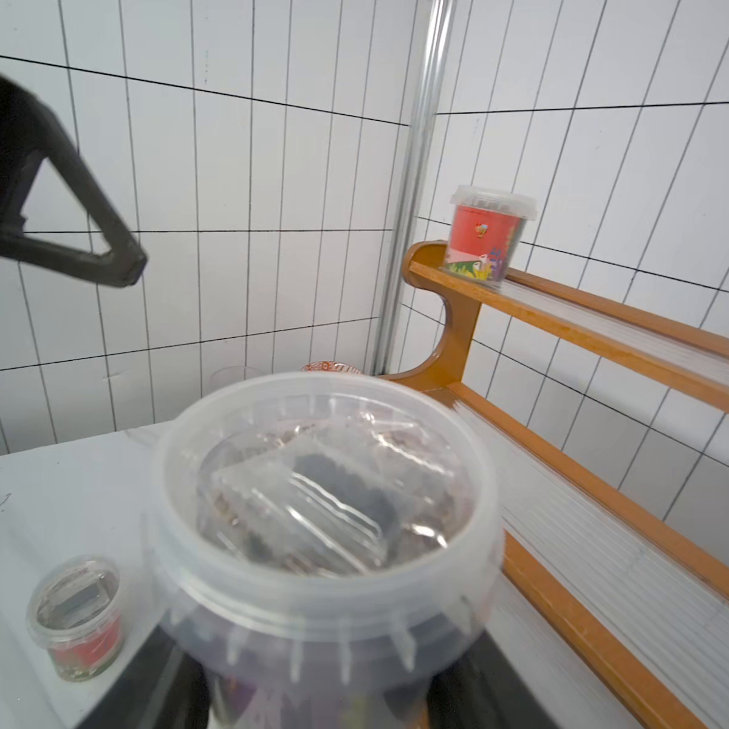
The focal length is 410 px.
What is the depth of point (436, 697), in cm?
7.5
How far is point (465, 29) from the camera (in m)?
0.65
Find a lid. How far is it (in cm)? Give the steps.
Location: (507, 203)
Endpoints: (454, 193), (537, 209)
Apparent size = √((537 − 454)² + (209 − 193)²) = 85 px
True size ≈ 6.6 cm
Distance from the camera = focal length × true size / apparent size = 410 × 6.6 / 85 = 31.8 cm
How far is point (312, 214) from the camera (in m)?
0.70
